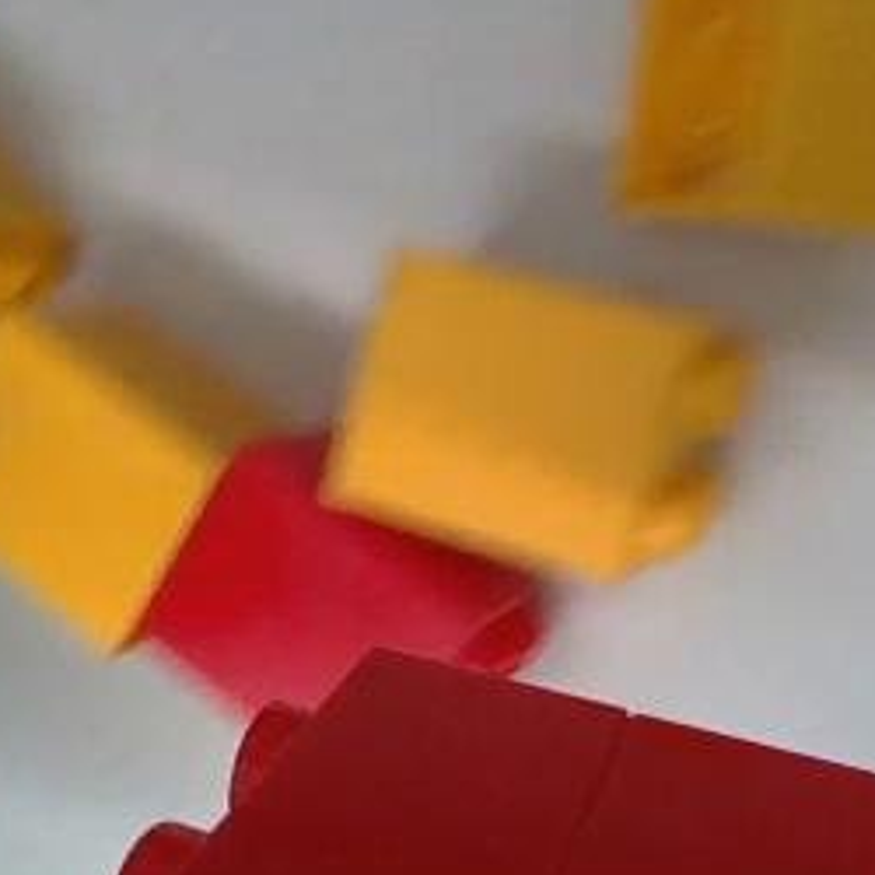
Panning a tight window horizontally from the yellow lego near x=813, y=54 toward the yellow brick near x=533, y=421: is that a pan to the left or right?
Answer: left
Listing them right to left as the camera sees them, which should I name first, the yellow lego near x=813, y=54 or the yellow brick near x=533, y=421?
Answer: the yellow lego
